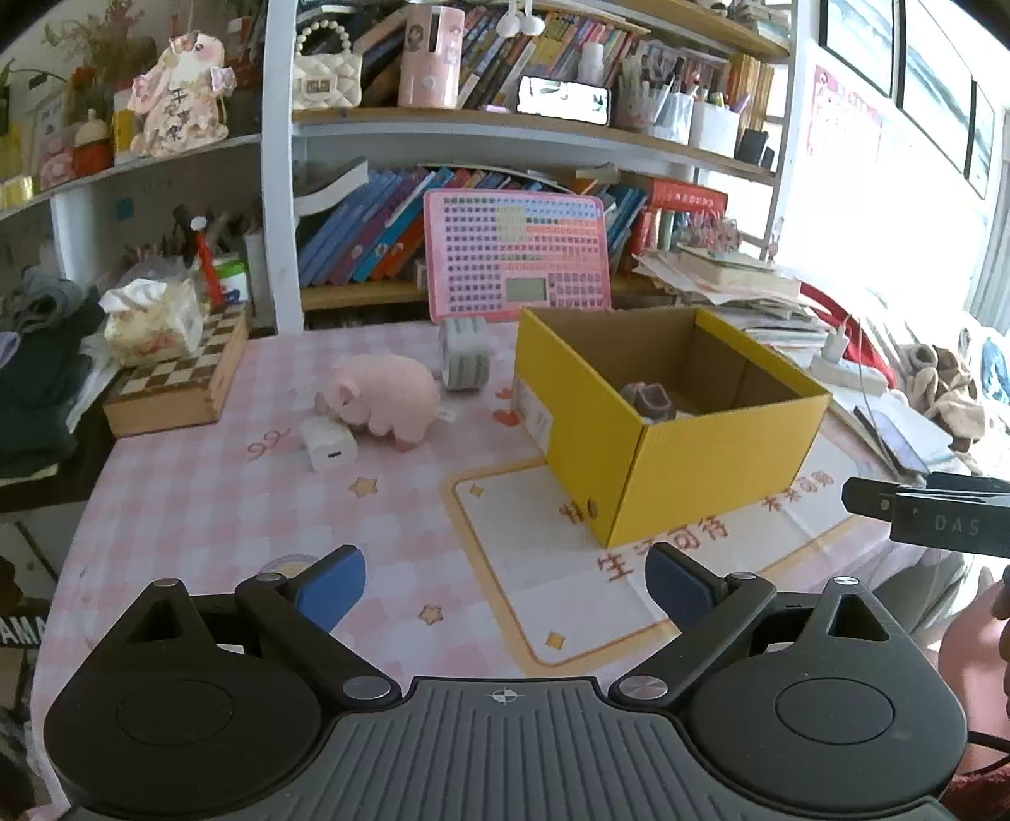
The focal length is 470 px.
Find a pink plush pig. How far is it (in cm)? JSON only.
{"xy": [386, 398], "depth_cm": 41.5}
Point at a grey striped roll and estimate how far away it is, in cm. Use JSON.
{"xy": [464, 354], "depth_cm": 49.3}
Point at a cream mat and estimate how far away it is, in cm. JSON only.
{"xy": [569, 600], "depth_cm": 31.8}
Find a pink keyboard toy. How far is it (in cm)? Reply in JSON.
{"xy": [518, 256], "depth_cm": 72.2}
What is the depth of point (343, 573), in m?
0.118
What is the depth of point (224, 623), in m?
0.080
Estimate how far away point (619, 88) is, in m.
0.653
